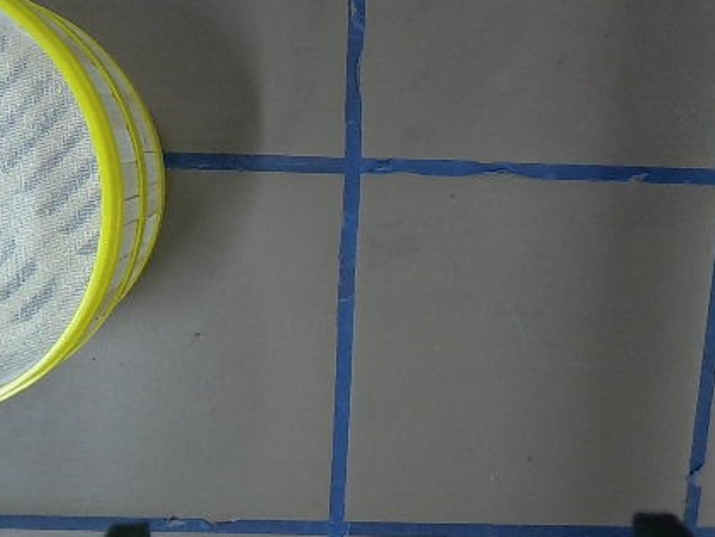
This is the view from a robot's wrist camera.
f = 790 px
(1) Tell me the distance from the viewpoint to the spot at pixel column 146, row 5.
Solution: The spot at pixel column 146, row 5 sits about 45.8 cm away.
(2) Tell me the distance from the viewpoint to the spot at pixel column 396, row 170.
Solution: The spot at pixel column 396, row 170 sits about 48.4 cm away.
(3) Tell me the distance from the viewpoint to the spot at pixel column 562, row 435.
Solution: The spot at pixel column 562, row 435 sits about 52.3 cm away.
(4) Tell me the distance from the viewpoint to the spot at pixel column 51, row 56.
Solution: The spot at pixel column 51, row 56 sits about 34.3 cm away.
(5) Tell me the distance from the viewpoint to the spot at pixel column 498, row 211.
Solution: The spot at pixel column 498, row 211 sits about 49.4 cm away.
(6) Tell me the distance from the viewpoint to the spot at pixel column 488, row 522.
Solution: The spot at pixel column 488, row 522 sits about 53.1 cm away.
